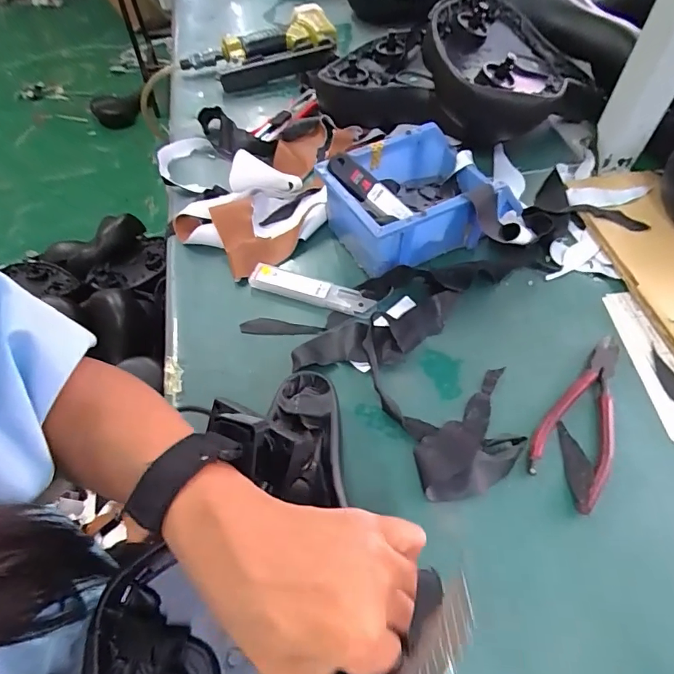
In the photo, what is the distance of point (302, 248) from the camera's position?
1.597 feet

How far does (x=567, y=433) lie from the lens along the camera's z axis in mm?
366

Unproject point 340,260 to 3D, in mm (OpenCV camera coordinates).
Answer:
(4, -80, 484)

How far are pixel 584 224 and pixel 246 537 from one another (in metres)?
0.47

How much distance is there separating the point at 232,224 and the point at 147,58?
2.08 meters

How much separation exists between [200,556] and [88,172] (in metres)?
1.96

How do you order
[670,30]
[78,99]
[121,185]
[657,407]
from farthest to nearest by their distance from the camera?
[78,99] → [121,185] → [670,30] → [657,407]

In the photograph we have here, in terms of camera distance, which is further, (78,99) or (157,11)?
(78,99)

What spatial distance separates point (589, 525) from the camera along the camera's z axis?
0.33 meters

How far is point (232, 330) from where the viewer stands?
17.06 inches

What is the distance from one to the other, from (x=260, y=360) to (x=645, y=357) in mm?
340

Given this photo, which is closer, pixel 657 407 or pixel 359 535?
pixel 359 535

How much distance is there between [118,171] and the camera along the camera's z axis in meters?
1.73

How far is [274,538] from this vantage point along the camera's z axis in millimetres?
214

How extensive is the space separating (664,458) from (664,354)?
10.0 centimetres

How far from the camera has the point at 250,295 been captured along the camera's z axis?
45.8 cm

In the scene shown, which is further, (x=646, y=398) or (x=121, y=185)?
(x=121, y=185)

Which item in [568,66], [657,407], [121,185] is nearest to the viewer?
[657,407]

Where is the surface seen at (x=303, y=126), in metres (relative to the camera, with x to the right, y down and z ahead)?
(-0.043, -0.270, 0.593)

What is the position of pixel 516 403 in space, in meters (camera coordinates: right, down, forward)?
(0.149, 0.055, 0.384)

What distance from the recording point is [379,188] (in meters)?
0.45

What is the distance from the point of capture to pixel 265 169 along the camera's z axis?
52.1 cm

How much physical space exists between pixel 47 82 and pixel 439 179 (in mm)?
2313
